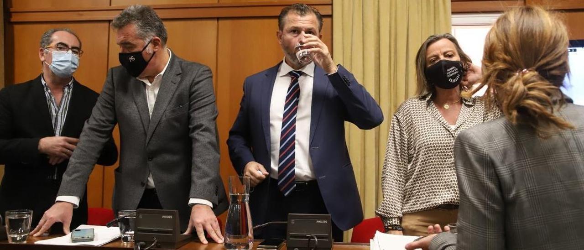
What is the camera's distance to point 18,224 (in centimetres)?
159

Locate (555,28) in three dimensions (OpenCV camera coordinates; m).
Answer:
(0.56, -0.20, 0.95)

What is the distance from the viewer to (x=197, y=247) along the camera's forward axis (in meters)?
1.51

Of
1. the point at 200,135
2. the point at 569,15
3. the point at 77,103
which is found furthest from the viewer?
the point at 569,15

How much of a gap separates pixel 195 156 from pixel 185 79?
0.40 meters

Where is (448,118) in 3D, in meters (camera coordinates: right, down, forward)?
(0.67, -0.03, 1.93)

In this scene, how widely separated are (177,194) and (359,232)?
3.00ft

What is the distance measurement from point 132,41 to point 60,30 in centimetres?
87

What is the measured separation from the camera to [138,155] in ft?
6.57

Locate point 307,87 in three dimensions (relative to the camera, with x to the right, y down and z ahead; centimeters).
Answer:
(7, -18, 219)

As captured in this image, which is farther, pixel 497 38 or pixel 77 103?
pixel 77 103

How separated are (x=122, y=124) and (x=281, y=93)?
0.76 m

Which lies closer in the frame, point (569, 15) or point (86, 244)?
point (86, 244)

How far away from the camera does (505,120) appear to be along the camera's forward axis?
968 millimetres

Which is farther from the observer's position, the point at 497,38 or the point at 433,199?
the point at 433,199

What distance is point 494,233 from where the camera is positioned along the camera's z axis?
93 centimetres

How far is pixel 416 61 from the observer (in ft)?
6.79

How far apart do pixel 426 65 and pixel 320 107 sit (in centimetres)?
52

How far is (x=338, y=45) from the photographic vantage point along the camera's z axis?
10.9ft

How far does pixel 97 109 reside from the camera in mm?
2129

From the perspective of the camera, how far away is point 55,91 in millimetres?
2633

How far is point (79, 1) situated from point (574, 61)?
380 centimetres

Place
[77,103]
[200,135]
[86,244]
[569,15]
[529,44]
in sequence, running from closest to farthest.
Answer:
[529,44] → [86,244] → [200,135] → [77,103] → [569,15]
